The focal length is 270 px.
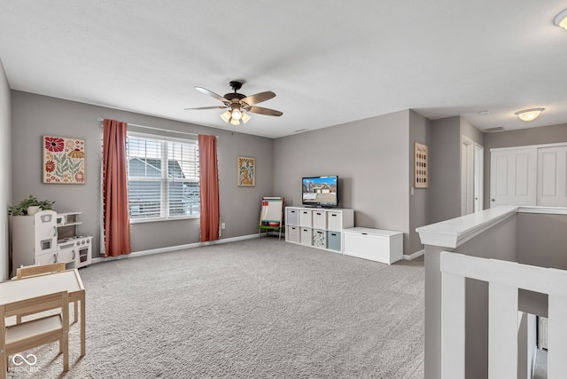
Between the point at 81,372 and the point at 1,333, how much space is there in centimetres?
52

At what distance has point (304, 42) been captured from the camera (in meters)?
2.32

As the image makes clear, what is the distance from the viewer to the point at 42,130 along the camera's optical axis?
367 centimetres

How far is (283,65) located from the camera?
108 inches

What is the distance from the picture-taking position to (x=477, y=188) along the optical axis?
5934mm

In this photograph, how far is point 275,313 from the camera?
8.00 feet

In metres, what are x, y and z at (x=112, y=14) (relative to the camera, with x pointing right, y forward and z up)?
(-1.26, 1.95, 1.28)

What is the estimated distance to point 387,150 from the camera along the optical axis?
4574 millimetres

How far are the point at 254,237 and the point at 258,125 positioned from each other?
2557 mm

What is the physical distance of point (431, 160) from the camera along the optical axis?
194 inches

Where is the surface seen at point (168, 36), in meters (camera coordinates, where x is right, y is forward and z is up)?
(-0.97, 2.23, 1.28)

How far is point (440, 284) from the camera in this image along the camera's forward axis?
1.08m

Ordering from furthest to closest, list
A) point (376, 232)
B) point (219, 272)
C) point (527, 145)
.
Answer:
point (527, 145) > point (376, 232) > point (219, 272)

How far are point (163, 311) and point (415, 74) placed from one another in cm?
359

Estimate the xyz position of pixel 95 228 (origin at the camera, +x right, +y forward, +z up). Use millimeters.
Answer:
(-2917, 4109, -604)

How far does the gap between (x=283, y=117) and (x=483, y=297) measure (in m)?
3.99

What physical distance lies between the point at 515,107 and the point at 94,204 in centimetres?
670

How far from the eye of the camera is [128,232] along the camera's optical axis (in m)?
4.33

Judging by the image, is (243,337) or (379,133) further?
(379,133)

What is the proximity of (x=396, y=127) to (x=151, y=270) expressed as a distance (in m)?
4.38

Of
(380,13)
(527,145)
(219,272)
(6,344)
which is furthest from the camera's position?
(527,145)

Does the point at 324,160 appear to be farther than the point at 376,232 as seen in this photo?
Yes

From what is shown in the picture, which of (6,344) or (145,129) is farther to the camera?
(145,129)
